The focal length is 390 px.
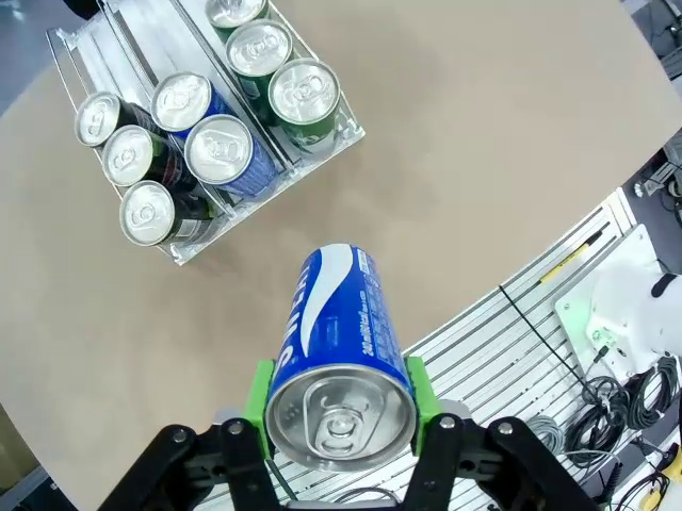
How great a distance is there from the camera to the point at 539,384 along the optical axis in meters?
0.56

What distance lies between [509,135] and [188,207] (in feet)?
1.16

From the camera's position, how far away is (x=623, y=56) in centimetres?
39.8

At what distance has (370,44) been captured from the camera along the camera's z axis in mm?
393

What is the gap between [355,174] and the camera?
0.40 m

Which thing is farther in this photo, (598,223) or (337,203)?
(598,223)

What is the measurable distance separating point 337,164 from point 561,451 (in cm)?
62.7

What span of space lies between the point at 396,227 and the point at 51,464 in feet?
2.06

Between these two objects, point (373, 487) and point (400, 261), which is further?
point (373, 487)

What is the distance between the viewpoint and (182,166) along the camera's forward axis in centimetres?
33.4

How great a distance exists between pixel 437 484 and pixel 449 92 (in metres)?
0.41

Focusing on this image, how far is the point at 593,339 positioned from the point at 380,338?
589 mm

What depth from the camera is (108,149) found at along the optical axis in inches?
10.75

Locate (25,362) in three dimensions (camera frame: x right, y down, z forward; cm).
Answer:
(-46.1, 15.1, 40.6)

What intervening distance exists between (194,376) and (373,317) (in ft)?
1.14

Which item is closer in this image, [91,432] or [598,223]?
[91,432]

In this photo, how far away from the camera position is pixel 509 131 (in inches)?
15.81

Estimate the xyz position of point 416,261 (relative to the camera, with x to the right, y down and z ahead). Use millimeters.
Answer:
(79, 3, 408)

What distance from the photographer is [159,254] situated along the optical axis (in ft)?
1.32

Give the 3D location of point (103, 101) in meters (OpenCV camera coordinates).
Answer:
(-0.209, -0.138, 0.272)

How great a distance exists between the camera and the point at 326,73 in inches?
10.22
